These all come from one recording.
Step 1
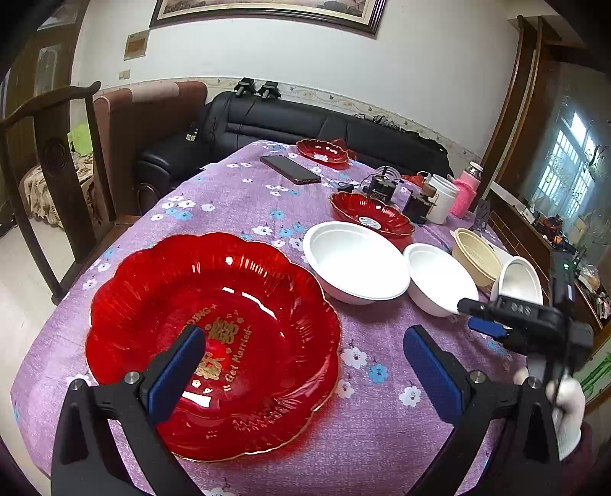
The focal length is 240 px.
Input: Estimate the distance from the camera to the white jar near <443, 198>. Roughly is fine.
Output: 48 centimetres
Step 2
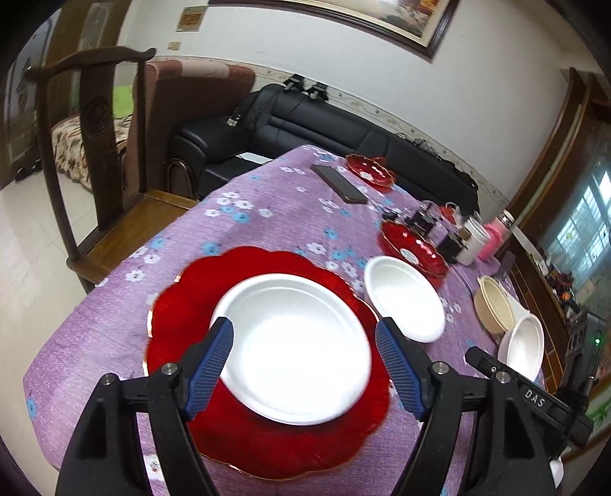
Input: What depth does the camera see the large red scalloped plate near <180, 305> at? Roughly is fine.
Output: 16 centimetres
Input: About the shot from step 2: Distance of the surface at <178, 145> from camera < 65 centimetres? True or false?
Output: false
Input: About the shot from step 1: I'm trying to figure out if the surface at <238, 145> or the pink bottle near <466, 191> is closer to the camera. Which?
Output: the pink bottle near <466, 191>
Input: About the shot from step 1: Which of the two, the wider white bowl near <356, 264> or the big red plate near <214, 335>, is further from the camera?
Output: the wider white bowl
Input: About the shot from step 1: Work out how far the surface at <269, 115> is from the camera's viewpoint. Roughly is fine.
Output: 132 centimetres
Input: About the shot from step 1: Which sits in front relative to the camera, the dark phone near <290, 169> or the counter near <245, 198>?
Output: the counter
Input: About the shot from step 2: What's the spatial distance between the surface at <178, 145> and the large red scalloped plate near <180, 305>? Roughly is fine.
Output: 126 centimetres
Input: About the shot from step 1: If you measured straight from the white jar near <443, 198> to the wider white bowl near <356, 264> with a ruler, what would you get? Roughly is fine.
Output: 35 centimetres
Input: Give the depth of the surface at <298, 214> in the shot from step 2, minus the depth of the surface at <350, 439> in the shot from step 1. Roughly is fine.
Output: 23 centimetres
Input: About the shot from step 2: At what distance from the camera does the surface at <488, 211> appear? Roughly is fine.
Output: 156 centimetres
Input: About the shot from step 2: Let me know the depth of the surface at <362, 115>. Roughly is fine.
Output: 146 centimetres
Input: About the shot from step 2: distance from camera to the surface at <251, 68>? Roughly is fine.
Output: 138 centimetres
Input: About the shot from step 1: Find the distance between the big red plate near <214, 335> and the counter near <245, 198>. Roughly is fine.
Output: 25 centimetres
